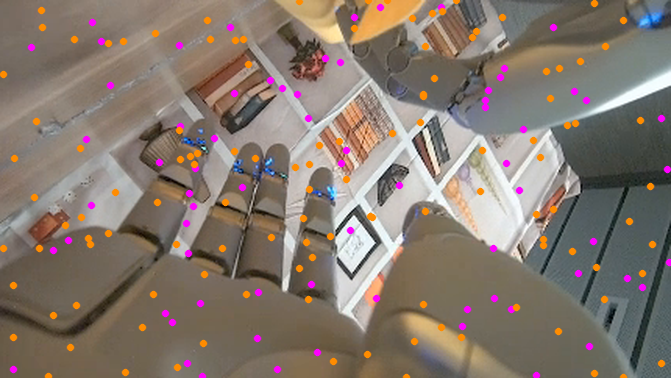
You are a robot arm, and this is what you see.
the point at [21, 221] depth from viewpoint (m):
0.368
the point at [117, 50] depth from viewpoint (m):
0.159
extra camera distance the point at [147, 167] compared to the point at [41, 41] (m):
0.366
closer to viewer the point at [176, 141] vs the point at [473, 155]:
point at [176, 141]
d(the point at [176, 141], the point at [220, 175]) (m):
0.085
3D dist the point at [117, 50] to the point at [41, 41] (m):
0.064
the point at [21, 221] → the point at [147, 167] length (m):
0.169
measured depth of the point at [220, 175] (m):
0.535
